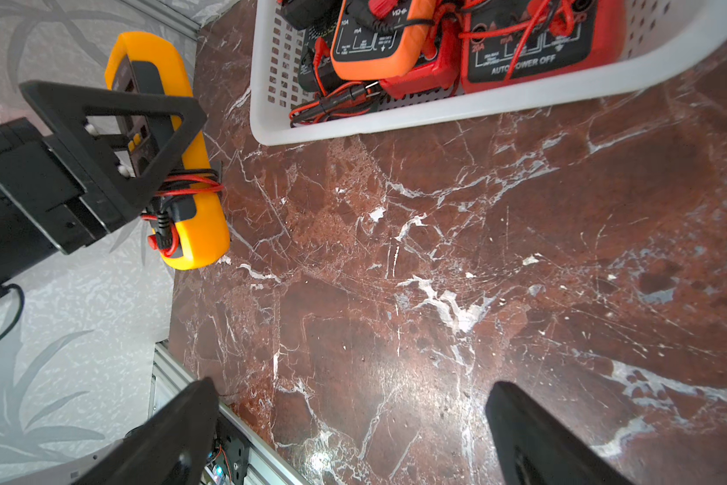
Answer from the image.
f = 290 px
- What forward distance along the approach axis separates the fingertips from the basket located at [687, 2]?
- 10.2 centimeters.
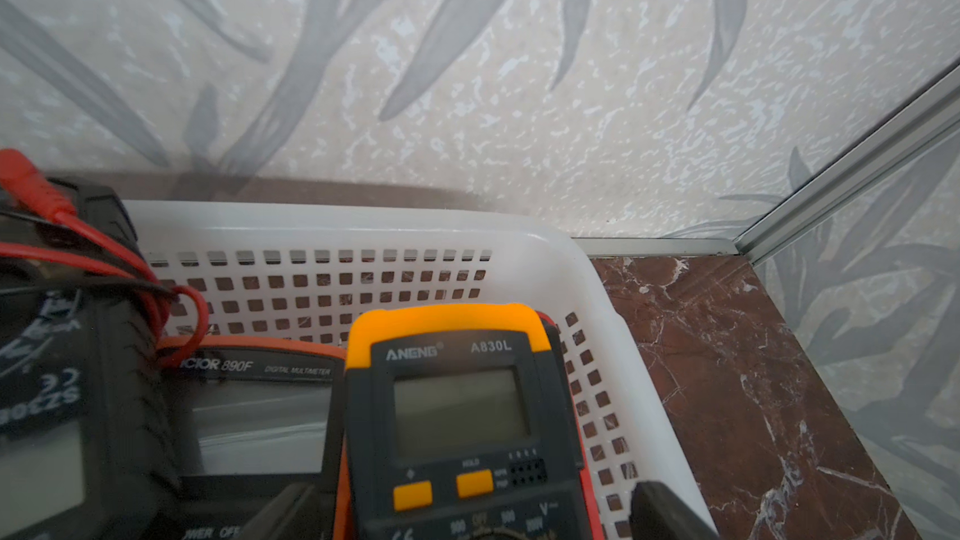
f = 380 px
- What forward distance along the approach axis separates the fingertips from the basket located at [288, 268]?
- 10.0 centimeters.
